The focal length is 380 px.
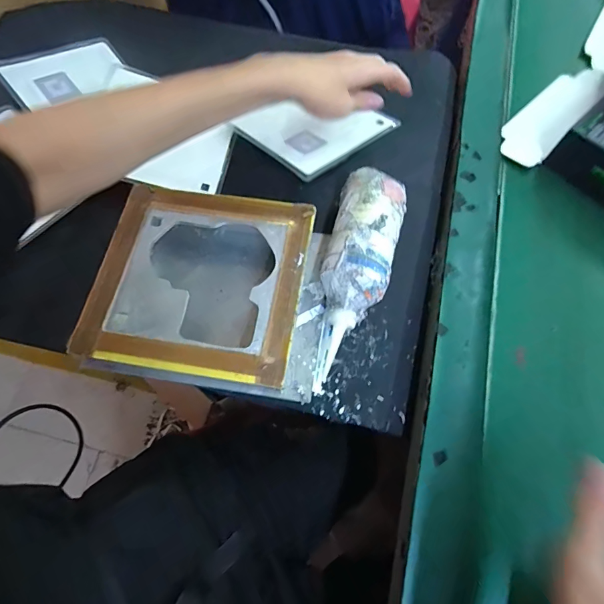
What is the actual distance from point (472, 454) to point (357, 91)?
0.383 m

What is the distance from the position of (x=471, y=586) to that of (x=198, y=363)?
0.313 m

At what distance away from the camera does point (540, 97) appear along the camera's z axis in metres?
0.506

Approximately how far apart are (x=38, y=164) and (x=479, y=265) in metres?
0.421

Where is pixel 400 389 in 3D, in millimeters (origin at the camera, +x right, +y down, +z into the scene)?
(107, 94, 412)

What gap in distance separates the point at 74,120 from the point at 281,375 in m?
0.260

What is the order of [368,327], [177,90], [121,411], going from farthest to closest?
[121,411] → [368,327] → [177,90]

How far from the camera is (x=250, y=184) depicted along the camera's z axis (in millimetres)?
507

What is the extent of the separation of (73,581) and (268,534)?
0.210 m

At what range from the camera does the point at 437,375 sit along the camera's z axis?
387mm

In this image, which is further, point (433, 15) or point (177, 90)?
point (433, 15)

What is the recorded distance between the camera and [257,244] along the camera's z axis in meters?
0.465

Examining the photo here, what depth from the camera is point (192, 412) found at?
108.9cm

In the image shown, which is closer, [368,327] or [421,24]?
[368,327]

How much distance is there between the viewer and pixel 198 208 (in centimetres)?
42.4

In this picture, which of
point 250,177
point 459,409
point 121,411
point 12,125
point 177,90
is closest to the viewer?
point 12,125

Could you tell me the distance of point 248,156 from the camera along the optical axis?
0.502m

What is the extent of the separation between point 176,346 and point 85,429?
36.00 inches

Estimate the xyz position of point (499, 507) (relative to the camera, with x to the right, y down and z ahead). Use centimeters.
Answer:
(18.0, 18.8, 34.7)

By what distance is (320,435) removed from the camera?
58.0 centimetres

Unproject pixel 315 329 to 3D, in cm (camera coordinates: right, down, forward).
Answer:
(1.5, 3.1, 42.6)

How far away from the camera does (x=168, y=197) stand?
0.426 meters

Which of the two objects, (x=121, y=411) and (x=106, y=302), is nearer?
(x=106, y=302)
